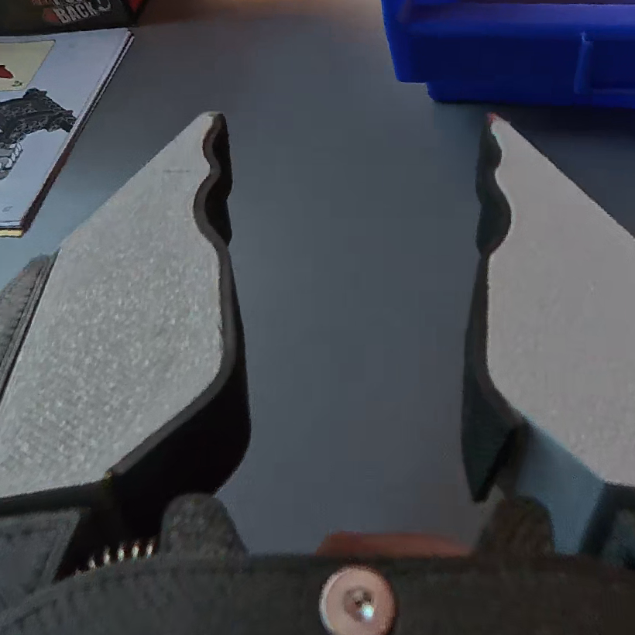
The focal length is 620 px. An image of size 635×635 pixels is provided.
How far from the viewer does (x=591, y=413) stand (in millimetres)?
72

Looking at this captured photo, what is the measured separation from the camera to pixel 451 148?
22.6 centimetres

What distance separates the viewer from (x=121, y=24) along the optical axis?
12.04 inches

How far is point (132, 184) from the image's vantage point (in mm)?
107

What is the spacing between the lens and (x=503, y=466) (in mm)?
77

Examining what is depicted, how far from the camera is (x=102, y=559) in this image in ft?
0.24

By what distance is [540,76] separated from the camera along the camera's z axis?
0.632 feet

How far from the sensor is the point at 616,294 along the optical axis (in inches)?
3.35

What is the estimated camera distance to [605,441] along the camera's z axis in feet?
0.23
